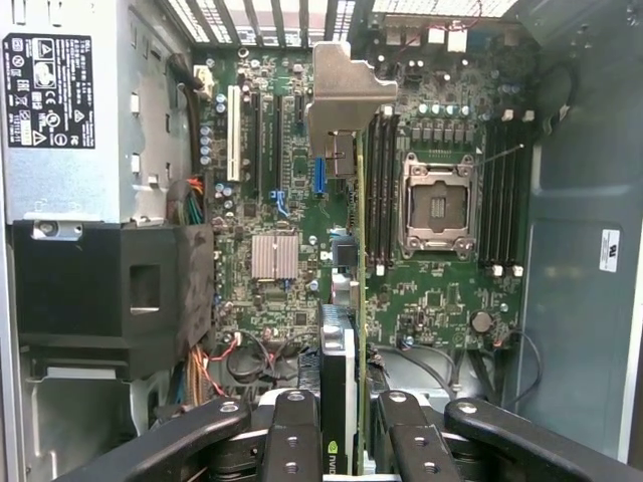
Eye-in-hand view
**From the bare processor socket located at (x=439, y=206), how far is the motherboard located at (x=291, y=201), in centimetres?**
14.4 cm

**What distance separates the motherboard located at (x=291, y=201) from the camera, in centimetres?**
38.3 cm

**the camera and the bare processor socket located at (x=439, y=206) less than 19 cm apart? Yes or no?**
no

**what is distance between the point at (x=616, y=453) and the gpu located at (x=340, y=351)
I need it in centimetres.**
25.9 cm

**Between the point at (x=566, y=21) and the point at (x=94, y=205), what's the distance, in centimetres?**
35.5 cm

**Straight-line distance, the point at (x=373, y=175) to the point at (x=266, y=144), in centimetres?**
10.6 cm

**Is the gpu located at (x=340, y=351) located more distant from the camera compared to the point at (x=94, y=205)? Yes or no?**
no

